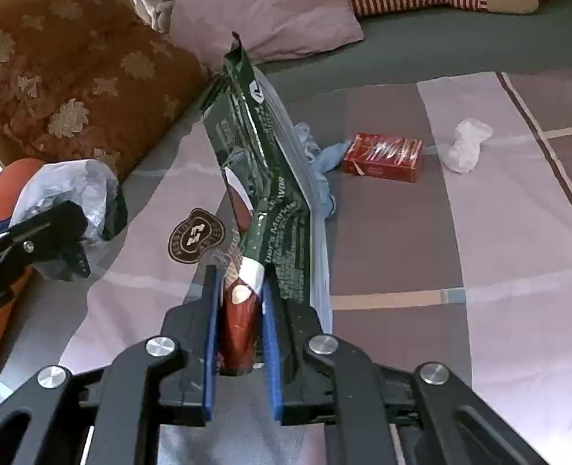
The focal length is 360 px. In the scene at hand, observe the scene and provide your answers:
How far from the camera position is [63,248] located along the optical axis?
0.150m

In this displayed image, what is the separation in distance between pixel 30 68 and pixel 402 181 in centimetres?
60.1

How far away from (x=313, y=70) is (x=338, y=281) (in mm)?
510

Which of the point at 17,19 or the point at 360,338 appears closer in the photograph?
the point at 360,338

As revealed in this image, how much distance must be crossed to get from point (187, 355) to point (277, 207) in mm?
70

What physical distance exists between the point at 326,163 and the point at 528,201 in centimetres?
24.9

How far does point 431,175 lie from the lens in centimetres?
39.4

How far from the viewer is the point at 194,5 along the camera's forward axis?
30.67 inches

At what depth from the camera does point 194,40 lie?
783mm

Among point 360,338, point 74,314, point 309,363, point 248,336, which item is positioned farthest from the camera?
point 74,314

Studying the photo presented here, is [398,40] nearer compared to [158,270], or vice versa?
[158,270]

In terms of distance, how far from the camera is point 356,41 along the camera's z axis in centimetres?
74.5

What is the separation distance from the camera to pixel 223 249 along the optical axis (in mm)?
401

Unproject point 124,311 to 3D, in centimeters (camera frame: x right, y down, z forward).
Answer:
(-17.6, 9.2, 36.8)

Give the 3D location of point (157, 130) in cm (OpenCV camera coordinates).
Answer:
(-23.4, -18.4, 61.2)

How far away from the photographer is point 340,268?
1.133 feet

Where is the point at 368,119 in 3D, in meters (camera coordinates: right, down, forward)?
(0.124, -0.161, 0.504)

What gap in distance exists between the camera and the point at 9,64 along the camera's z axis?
422 mm

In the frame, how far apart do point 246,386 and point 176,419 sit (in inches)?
9.10

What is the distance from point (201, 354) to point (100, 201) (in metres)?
0.133

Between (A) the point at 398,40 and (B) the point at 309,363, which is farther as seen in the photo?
(A) the point at 398,40

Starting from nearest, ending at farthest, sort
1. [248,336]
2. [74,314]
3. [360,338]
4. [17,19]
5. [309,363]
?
[309,363], [248,336], [360,338], [74,314], [17,19]

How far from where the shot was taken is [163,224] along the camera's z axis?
457 millimetres
